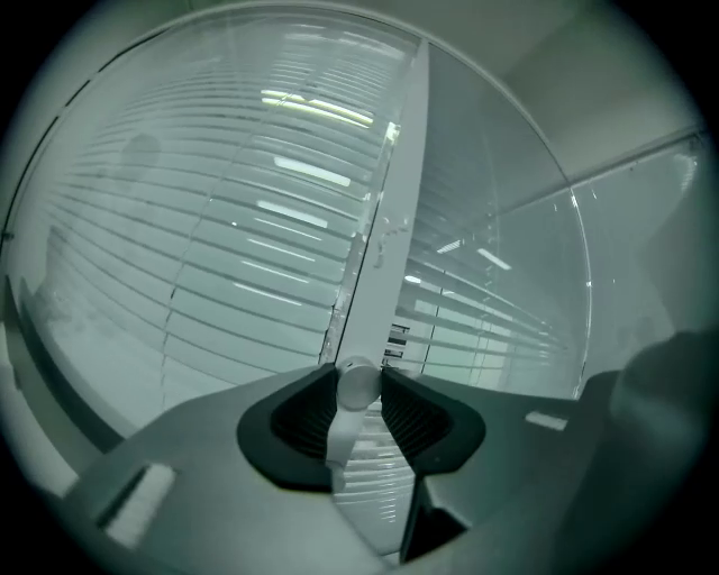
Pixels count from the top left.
**Question:** In terms of distance from the camera, by what margin does the spot at pixel (469, 372) exceed the thin white wand at (345, 413)?
Options: 38 mm | 153 mm | 77 mm | 19 mm
**Answer:** 77 mm

**Question:** How far away from the viewer does the spot at pixel (300, 206) sit?
Options: 78 mm | 234 mm | 135 mm
**Answer:** 135 mm

**Question:** Work out how far the spot at pixel (480, 158) is from the camera's viewpoint.
Options: 376 mm | 224 mm
**Answer:** 224 mm

**Question:** What is the distance between the camera and the spot at pixel (427, 248)?
Options: 373 mm | 172 mm | 80 mm
**Answer:** 172 mm

